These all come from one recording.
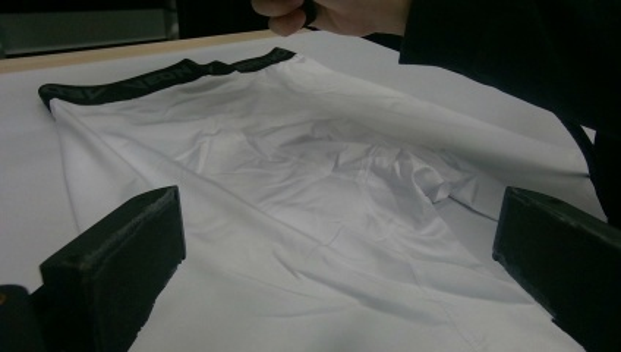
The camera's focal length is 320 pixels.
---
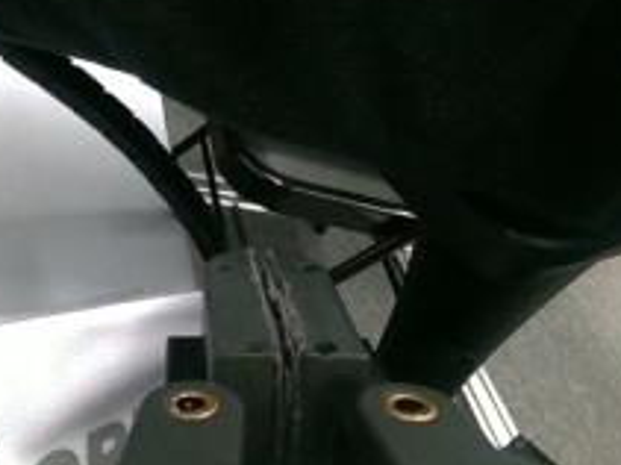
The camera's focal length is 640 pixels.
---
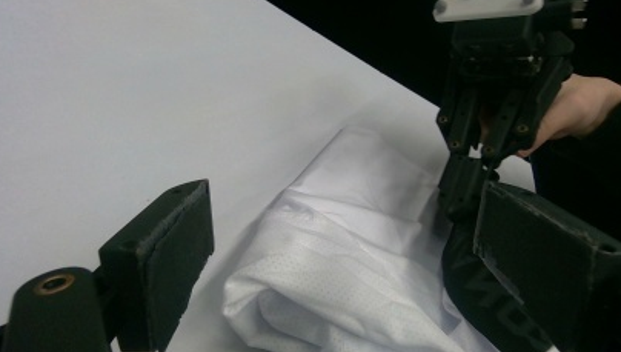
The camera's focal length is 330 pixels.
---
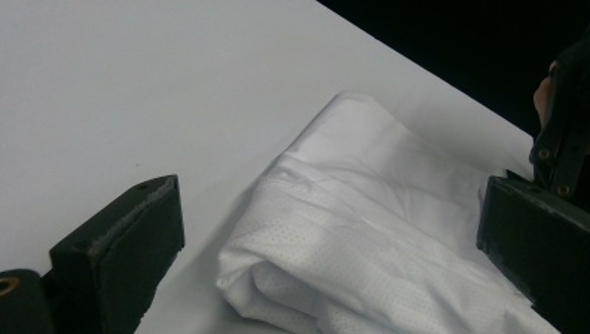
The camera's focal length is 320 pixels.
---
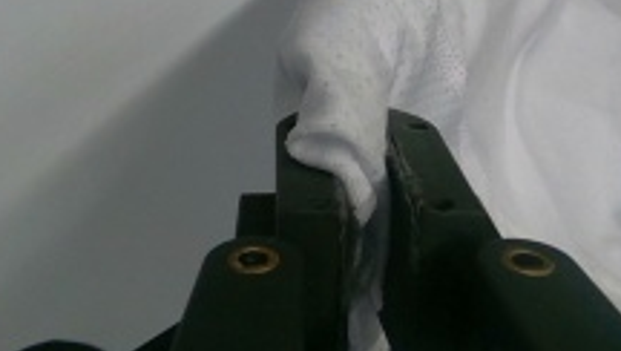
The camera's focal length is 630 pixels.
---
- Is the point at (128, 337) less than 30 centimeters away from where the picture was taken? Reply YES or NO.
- YES.
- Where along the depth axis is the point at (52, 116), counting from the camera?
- The distance from the camera to the point at (52, 116) is 17.5 centimeters.
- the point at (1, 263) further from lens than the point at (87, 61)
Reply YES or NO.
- NO.
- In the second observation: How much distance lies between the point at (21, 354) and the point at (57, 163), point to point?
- Going straight from the point at (21, 354) to the point at (57, 163) covers 8.0 centimeters.
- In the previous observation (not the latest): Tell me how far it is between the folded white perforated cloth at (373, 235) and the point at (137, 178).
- distance from the folded white perforated cloth at (373, 235) to the point at (137, 178) is roughly 12.3 centimeters
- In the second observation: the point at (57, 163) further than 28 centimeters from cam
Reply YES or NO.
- NO.
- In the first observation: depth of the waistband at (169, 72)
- The distance from the camera to the waistband at (169, 72) is 34.5 centimeters.
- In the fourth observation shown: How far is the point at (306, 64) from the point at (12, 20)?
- The 3D distance between the point at (306, 64) and the point at (12, 20) comes to 22.2 centimeters.
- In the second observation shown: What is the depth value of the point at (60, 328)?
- The point at (60, 328) appears at a camera distance of 14.7 centimeters.
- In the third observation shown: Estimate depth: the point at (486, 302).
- From where the picture was taken, the point at (486, 302) is about 18.3 centimeters away.
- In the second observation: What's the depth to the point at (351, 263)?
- The distance from the camera to the point at (351, 263) comes out to 78.3 centimeters.
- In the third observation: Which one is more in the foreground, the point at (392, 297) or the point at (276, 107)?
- Comparing the point at (392, 297) and the point at (276, 107), the smaller distance from the camera belongs to the point at (392, 297).
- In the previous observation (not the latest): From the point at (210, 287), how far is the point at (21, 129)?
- As the crow flies, the point at (210, 287) to the point at (21, 129) is 12.2 centimeters.
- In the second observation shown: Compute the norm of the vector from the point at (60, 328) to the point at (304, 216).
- distance from the point at (60, 328) to the point at (304, 216) is roughly 59.3 centimeters
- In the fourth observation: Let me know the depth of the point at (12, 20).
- The distance between the lens and the point at (12, 20) is 21.0 centimeters.
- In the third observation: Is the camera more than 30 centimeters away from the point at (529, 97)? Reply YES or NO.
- NO.
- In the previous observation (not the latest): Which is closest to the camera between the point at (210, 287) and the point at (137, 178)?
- Depth-wise, of the point at (210, 287) and the point at (137, 178), the nearer is the point at (210, 287).
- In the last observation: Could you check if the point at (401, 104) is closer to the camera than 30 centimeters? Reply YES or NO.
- YES.
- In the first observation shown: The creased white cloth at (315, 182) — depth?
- Measured from the camera, the creased white cloth at (315, 182) is 25.7 centimeters away.
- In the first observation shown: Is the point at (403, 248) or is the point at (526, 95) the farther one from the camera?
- Of the point at (403, 248) and the point at (526, 95), the more distant from the viewpoint is the point at (526, 95).
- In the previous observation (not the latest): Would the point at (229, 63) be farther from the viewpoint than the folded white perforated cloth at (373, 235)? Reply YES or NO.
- YES.
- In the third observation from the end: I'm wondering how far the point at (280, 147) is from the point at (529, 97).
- The actual distance between the point at (529, 97) and the point at (280, 147) is close to 17.2 centimeters.
